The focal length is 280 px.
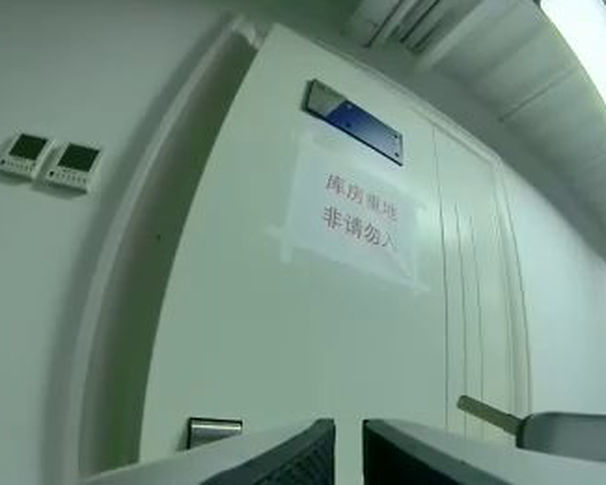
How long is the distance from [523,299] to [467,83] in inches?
42.37

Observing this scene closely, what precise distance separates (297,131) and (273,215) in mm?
194

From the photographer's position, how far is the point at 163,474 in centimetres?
5.8

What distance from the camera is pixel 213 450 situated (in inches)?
2.87

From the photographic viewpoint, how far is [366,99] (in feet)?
2.25

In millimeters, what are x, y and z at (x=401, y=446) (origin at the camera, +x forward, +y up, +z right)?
(65, -59, 28)

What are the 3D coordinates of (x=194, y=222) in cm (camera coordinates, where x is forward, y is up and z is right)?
(38.9, 2.9, -15.1)

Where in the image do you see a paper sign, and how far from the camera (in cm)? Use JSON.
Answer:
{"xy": [355, 215], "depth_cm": 52.9}

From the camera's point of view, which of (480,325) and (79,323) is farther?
(480,325)

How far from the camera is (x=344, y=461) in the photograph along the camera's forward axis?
0.35 metres

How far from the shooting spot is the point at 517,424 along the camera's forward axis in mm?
97

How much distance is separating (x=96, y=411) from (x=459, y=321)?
703mm

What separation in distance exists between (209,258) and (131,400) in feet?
0.73

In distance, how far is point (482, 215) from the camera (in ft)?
2.55

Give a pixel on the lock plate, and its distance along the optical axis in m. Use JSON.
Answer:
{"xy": [211, 433], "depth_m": 0.292}

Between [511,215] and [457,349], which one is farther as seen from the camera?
[511,215]

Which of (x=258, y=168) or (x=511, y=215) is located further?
(x=511, y=215)

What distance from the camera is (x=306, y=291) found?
42.8 cm

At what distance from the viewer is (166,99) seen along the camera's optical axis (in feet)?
1.72
